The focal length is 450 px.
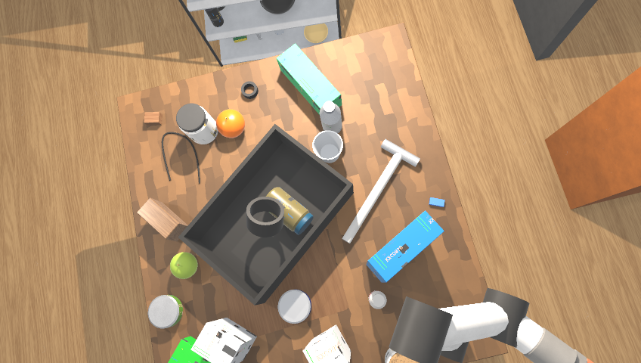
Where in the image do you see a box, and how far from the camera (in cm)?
[308,78], 125.5 cm

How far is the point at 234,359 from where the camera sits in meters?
1.046

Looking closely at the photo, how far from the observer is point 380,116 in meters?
1.294

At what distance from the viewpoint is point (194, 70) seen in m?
2.307

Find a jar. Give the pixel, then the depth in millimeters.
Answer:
(292,211), 1181 millimeters

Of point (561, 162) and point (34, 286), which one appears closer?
point (561, 162)

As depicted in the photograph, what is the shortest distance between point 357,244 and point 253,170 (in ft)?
1.145

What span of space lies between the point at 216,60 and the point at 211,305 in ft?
4.795

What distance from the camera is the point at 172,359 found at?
1133 millimetres

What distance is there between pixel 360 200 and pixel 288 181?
208 millimetres

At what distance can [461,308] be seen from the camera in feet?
2.690

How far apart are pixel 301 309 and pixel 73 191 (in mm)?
1591

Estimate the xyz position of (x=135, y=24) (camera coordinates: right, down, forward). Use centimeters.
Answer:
(-97.4, -82.7, 239.4)

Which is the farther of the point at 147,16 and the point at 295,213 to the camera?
the point at 147,16

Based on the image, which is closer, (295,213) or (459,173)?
(295,213)

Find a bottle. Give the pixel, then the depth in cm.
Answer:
[377,299], 109.5 cm

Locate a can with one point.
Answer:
(165, 311)

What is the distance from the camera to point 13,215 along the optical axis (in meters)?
2.218

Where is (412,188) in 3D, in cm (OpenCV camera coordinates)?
(25.1, 2.0, 124.2)

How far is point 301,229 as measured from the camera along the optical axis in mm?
1182

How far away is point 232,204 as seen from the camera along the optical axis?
127.1cm
